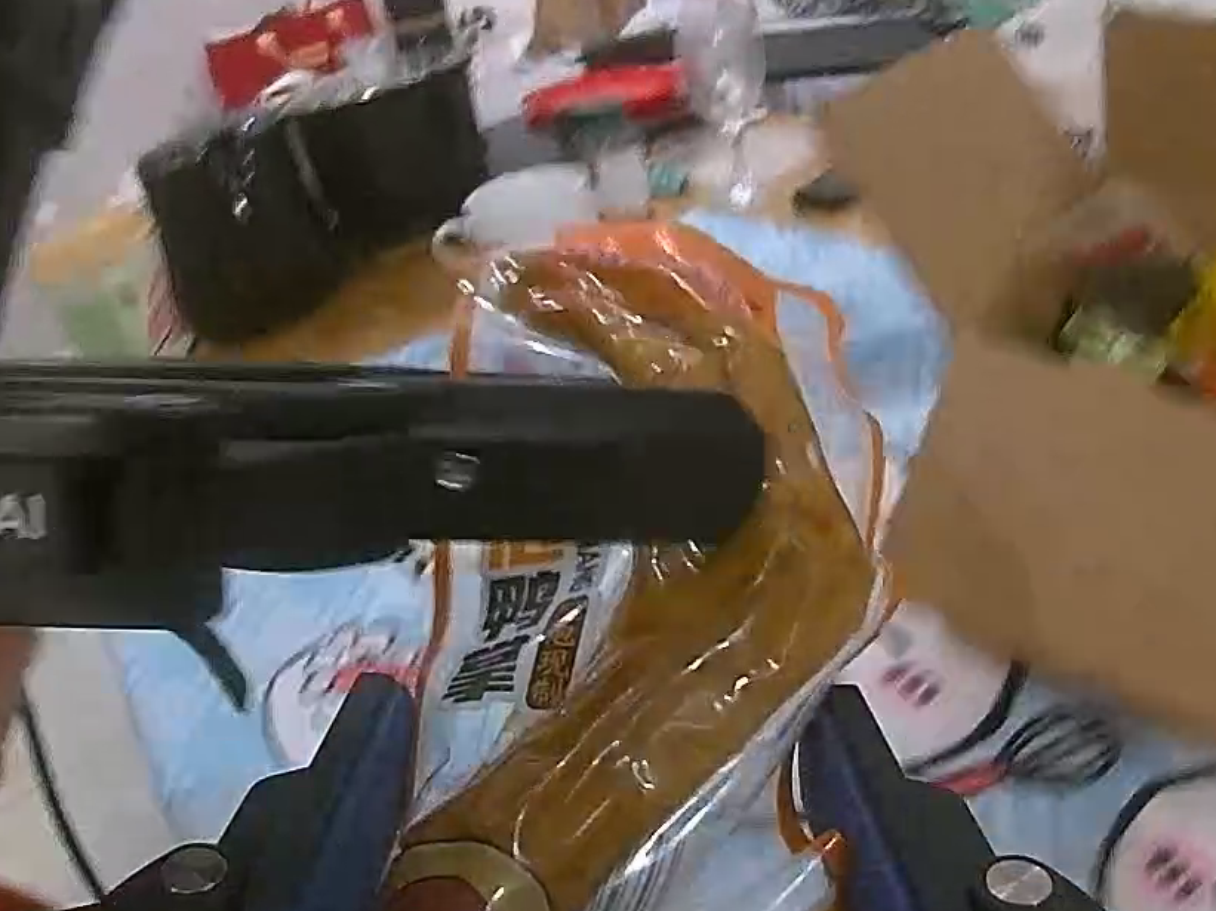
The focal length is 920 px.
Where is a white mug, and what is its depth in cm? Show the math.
Position in the image: (520, 212)
Opposite edges: (440, 228), (594, 192)
Size in the image = sqrt((594 - 440)^2 + (228 - 192)^2) = 158 px
Real size ≈ 10.2 cm
Distance from the camera = focal length * real size / size in the image = 920 * 10.2 / 158 = 59.4 cm
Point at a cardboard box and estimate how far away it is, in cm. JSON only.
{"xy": [1178, 554], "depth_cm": 17.6}
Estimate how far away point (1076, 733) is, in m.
0.246
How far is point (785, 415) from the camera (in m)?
0.120
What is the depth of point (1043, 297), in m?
0.280
